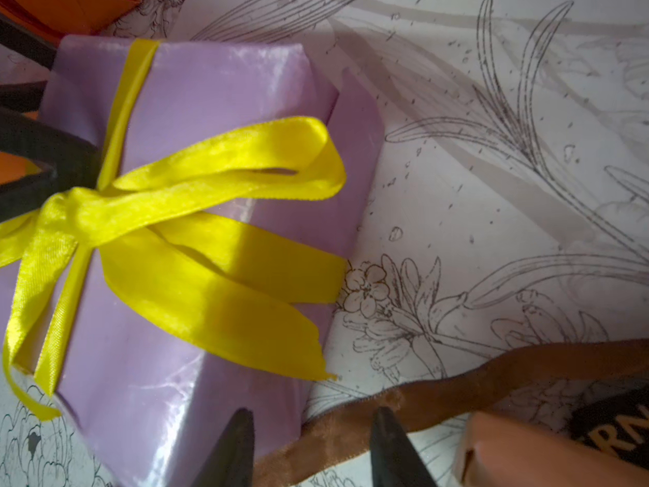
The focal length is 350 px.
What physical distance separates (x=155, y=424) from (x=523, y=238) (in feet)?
0.453

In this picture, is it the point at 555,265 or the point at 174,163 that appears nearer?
the point at 174,163

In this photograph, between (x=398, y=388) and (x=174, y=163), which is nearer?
(x=174, y=163)

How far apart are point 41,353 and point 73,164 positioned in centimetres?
6.6

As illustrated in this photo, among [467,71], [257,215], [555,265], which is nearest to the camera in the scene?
[257,215]

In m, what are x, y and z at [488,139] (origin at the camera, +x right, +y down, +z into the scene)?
(0.068, -0.040, 0.146)

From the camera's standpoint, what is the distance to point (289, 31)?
199 millimetres

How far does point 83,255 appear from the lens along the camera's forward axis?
0.119 metres

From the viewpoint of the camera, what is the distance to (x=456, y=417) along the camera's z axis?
0.445ft

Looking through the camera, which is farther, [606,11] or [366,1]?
[366,1]

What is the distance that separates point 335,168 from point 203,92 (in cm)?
5.0

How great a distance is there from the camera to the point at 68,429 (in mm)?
229

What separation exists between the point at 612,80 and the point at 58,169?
0.200 m

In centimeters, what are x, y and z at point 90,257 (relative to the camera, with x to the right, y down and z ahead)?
(-8.3, 0.4, 12.1)

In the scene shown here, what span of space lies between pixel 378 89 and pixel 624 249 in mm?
115

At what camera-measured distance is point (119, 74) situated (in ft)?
0.405

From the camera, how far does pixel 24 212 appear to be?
11.4 cm

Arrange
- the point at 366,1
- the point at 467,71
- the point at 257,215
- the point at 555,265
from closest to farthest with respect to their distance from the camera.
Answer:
the point at 257,215 < the point at 555,265 < the point at 467,71 < the point at 366,1

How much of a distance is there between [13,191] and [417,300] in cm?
15.2

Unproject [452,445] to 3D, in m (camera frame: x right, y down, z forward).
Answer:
(0.048, 0.070, 0.136)

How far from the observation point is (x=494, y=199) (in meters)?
0.142

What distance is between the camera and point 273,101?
93mm

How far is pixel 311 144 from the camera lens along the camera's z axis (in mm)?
84
